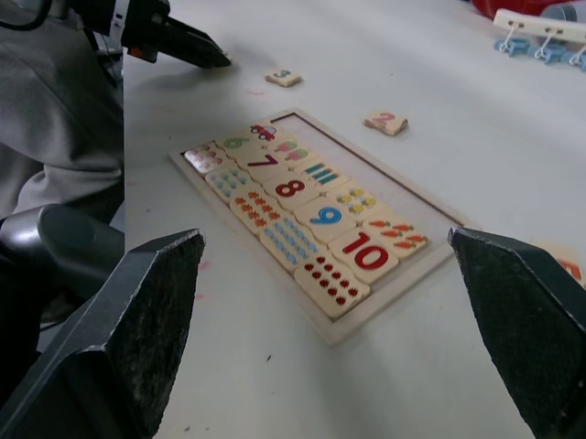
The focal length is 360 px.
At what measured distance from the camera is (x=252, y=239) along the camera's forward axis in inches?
8.62

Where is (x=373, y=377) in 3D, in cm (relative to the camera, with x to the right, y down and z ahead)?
(3.7, 7.4, 16.1)

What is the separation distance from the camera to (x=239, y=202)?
0.241 m

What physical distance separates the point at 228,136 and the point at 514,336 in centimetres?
26.4

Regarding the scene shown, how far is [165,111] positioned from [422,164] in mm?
238

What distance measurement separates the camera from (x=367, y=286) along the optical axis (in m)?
0.192

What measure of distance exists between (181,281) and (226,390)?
0.095 m

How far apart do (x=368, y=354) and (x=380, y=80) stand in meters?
0.311

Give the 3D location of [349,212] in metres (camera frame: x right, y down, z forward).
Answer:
(0.038, -0.002, 0.234)

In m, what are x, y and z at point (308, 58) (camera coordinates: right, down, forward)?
(0.020, -0.189, 0.428)

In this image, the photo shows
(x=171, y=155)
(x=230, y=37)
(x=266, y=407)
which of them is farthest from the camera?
(x=230, y=37)

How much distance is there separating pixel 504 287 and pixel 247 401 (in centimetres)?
12.0

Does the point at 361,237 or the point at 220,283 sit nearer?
the point at 220,283

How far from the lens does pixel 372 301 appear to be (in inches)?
7.42

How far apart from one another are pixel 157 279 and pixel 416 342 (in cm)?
14.3

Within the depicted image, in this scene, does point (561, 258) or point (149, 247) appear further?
point (561, 258)

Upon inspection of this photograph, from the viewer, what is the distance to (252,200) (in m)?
0.242

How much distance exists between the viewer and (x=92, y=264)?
39.8cm

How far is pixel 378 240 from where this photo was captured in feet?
0.710

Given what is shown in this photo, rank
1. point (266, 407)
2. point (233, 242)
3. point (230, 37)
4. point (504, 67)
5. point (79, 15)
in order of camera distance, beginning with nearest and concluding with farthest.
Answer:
1. point (266, 407)
2. point (233, 242)
3. point (79, 15)
4. point (504, 67)
5. point (230, 37)

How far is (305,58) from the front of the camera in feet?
1.411

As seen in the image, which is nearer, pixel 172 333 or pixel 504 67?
pixel 172 333

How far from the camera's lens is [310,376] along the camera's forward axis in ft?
0.529
